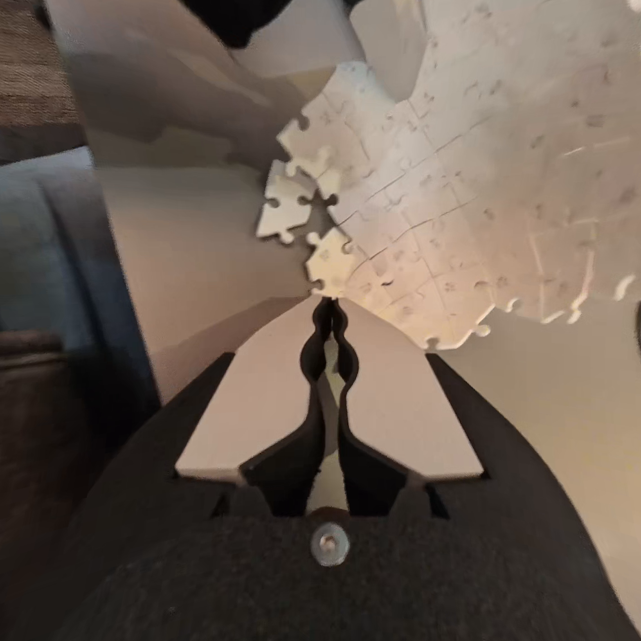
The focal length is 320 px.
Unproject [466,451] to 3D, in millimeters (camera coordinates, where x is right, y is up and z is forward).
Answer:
(31, -28, 66)

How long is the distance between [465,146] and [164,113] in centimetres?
13.0

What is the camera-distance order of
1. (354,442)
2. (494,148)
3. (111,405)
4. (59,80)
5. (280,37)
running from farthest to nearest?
(59,80) → (111,405) → (494,148) → (280,37) → (354,442)

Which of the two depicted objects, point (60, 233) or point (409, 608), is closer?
point (409, 608)

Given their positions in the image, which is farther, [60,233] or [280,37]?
[60,233]

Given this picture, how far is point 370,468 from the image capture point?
0.07 meters

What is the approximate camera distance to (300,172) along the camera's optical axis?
159 mm

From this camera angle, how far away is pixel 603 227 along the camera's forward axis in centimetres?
9.5

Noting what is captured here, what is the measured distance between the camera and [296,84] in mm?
167

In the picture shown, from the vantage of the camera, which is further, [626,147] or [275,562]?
[626,147]

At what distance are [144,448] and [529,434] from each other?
0.20m

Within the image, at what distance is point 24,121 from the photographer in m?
0.72

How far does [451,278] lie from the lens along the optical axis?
14.5 cm

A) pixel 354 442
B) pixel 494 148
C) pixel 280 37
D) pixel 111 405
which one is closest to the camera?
pixel 354 442

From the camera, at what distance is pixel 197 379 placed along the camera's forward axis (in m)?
0.09

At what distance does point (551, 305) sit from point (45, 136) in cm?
100.4

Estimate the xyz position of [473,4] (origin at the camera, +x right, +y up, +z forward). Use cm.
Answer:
(4.8, 9.8, 9.7)

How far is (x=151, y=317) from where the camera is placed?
12.7cm

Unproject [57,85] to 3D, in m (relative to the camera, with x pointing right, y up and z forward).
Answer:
(-0.593, 0.532, 0.755)

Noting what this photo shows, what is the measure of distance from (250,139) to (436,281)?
112 millimetres

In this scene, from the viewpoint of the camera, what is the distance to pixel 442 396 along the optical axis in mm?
79

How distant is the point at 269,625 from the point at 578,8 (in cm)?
14.9

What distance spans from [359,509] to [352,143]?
0.16 m
